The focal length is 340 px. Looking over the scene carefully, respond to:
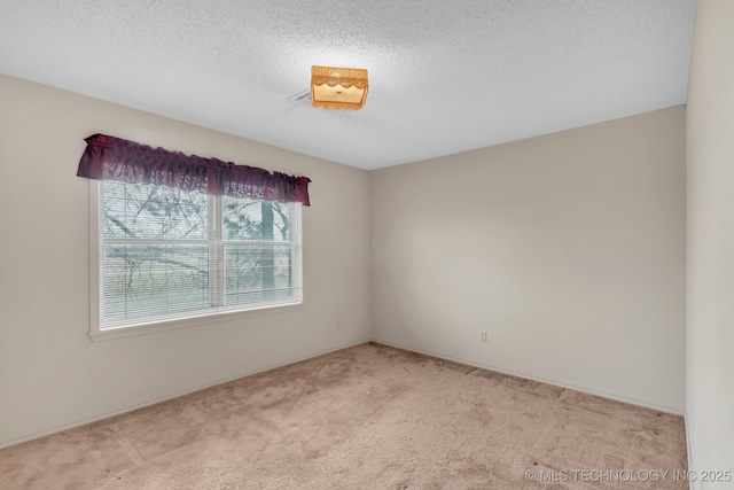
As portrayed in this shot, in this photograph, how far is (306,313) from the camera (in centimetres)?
406

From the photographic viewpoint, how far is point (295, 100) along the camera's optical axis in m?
2.59

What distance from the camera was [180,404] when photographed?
2.86 meters

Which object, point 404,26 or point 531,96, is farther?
point 531,96

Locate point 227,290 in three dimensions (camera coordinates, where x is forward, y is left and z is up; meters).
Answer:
(3.42, 1.41, -0.46)

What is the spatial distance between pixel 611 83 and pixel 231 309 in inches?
145

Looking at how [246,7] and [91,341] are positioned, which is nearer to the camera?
[246,7]

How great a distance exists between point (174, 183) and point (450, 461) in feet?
9.88

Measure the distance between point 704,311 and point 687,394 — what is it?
1514mm

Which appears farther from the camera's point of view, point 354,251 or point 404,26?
point 354,251

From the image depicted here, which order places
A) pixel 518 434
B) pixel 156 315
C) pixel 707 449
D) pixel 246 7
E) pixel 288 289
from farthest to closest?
pixel 288 289, pixel 156 315, pixel 518 434, pixel 246 7, pixel 707 449

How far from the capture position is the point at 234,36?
1819 millimetres

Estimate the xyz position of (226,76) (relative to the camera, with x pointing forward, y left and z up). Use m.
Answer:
(2.24, 0.93, 1.11)

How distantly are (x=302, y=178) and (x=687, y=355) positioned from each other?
146 inches

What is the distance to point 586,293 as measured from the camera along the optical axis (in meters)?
3.06

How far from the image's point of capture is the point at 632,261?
284 cm

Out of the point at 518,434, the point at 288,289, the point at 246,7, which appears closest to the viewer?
the point at 246,7

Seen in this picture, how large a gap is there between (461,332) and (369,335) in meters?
1.46

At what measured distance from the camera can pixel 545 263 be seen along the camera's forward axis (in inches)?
130

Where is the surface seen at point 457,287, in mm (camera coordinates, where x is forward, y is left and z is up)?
(3938, -1045, -493)

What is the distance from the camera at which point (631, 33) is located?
1787 mm

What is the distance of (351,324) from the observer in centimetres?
460

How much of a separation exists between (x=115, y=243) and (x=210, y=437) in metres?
1.67
